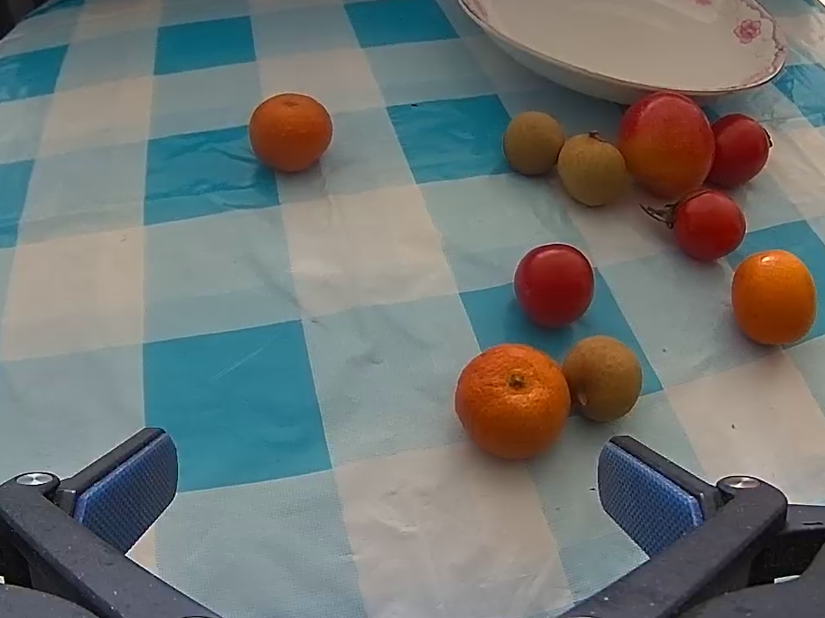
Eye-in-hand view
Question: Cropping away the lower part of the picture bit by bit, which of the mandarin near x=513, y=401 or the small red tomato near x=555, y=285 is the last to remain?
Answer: the small red tomato

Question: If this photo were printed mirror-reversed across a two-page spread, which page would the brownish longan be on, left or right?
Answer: left

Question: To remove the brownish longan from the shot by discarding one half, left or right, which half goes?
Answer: right

